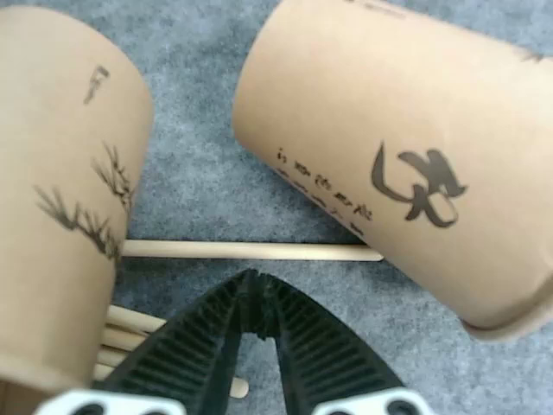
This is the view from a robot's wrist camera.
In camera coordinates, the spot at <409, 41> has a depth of 3.4 inches.
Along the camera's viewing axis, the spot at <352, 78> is 3.4 inches out.
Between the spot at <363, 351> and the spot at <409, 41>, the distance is 2.7 inches.
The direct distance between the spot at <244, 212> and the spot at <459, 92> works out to 3.2 inches.
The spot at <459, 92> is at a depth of 3.1 inches.
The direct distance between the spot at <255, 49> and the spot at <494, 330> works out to 3.4 inches.
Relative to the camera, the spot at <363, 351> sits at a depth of 3.4 inches.
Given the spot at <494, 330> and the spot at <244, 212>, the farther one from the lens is the spot at <244, 212>.
